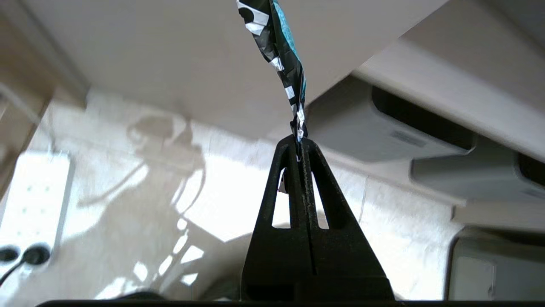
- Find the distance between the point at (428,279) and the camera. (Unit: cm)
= 85.4
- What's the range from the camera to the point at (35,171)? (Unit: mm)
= 543
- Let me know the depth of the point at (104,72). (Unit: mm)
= 461
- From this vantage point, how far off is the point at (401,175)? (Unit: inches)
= 32.7
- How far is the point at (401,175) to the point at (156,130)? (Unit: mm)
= 700
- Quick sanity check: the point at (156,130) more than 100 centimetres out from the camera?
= no
